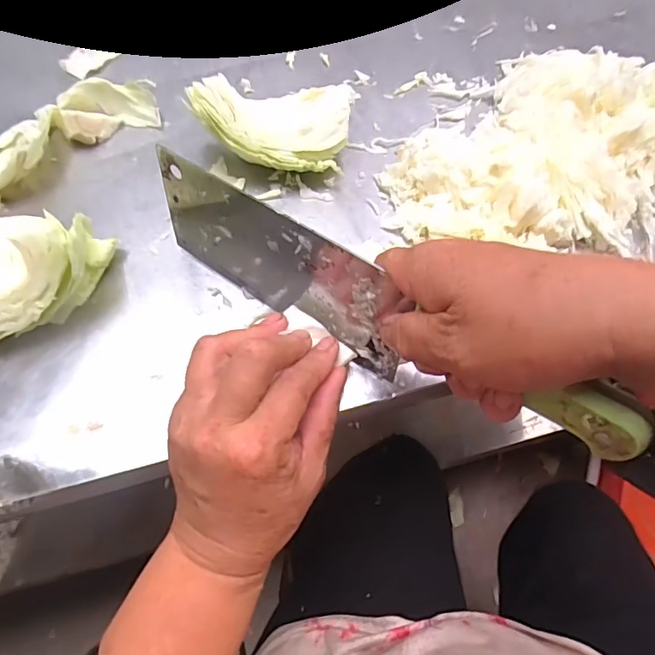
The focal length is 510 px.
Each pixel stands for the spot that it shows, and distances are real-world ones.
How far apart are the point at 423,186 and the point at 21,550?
873 millimetres

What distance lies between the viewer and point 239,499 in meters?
0.236

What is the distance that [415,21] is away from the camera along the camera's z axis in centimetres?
50.4

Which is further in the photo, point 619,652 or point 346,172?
point 619,652

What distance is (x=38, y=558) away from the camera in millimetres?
839

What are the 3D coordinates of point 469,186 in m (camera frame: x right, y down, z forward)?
(0.099, -0.098, 0.352)

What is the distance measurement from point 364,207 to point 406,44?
8.56 inches

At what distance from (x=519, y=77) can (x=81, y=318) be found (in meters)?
0.390

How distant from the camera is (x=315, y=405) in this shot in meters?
0.273

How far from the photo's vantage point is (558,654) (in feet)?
1.161

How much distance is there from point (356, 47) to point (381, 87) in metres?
0.071

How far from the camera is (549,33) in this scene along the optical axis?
49.0 cm

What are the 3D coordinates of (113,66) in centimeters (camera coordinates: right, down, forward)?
(-20.5, -25.1, 48.6)

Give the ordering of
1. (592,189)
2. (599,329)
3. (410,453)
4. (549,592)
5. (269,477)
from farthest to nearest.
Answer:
(410,453)
(549,592)
(592,189)
(269,477)
(599,329)

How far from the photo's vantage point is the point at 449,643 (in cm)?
36.0

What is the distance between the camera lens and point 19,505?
281 millimetres

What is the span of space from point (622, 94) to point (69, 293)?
15.80 inches

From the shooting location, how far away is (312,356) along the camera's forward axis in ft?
0.907

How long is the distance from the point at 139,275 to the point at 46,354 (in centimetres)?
7.8

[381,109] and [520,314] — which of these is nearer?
[520,314]

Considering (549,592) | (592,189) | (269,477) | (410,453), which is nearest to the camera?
(269,477)

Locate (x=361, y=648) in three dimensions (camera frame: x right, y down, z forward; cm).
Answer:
(2.6, 25.0, 39.3)
